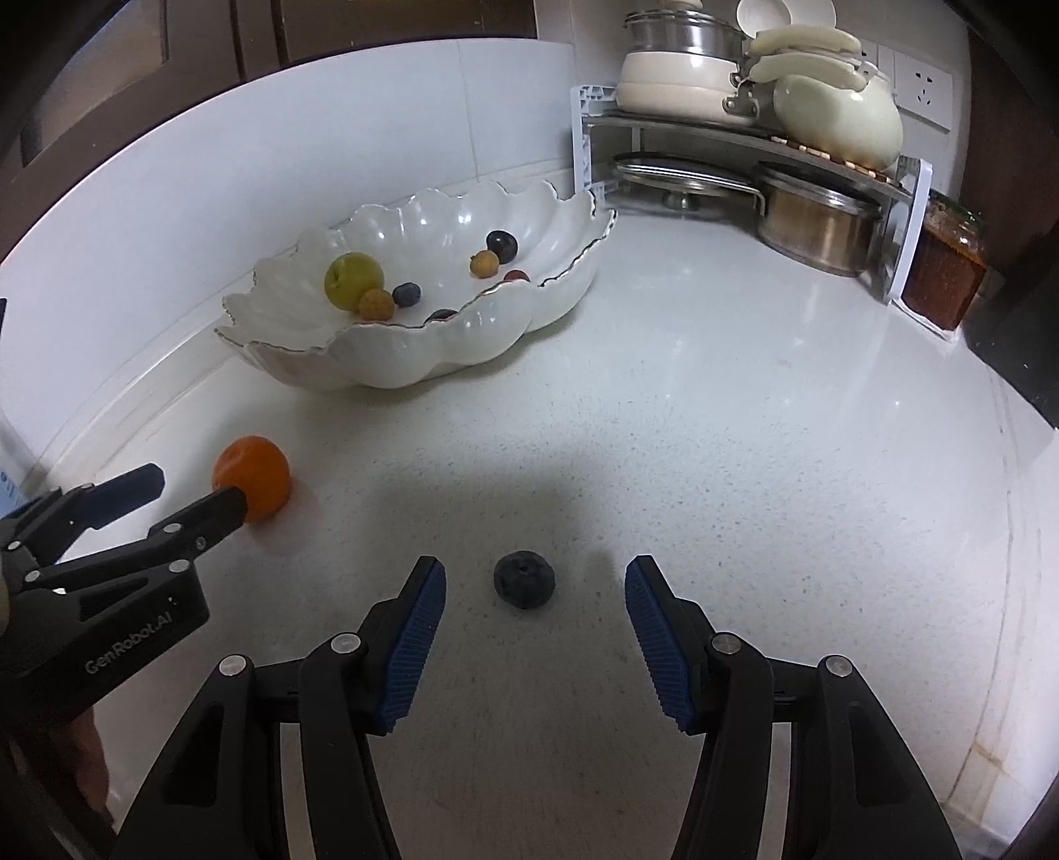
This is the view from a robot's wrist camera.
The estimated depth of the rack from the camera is 26.3 cm.
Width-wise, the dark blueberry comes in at 2.2 cm.
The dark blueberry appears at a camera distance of 13.9 cm.
